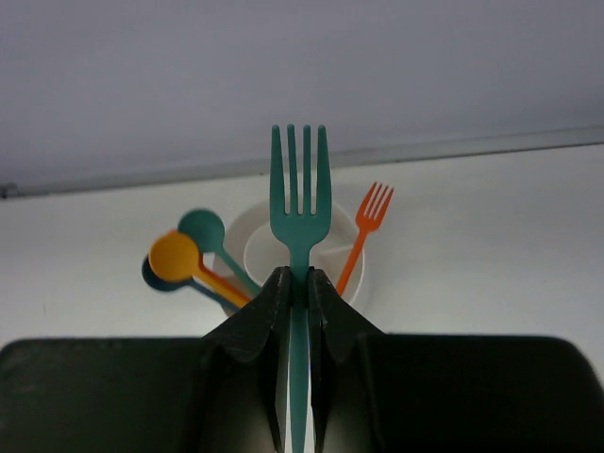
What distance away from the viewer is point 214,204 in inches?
20.47

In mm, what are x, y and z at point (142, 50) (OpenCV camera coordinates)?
(-162, -180, 380)

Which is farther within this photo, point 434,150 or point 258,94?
point 434,150

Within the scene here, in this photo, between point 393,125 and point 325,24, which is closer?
point 325,24

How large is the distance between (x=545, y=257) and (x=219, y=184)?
40.8cm

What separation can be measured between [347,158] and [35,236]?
1.666 feet

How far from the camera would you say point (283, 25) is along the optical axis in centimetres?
34.4

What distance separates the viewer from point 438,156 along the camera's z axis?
46.7cm

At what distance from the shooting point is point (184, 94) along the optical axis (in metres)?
0.437

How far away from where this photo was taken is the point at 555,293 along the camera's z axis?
1.179 feet

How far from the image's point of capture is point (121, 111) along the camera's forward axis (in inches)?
18.58

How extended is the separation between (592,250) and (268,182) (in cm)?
37.4

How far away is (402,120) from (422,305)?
0.219 m

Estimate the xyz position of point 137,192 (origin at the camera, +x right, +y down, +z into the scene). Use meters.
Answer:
(-0.249, -0.051, 0.571)

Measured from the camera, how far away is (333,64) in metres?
0.380

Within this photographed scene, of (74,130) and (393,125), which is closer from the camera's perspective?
(393,125)

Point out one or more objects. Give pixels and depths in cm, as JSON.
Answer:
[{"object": "round white divided cup", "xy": [238, 235], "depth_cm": 38.3}, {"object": "orange plastic fork", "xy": [365, 231], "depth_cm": 32.6}, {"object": "teal plastic fork", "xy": [300, 229], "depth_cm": 14.0}]

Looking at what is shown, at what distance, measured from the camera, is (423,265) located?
0.406 meters
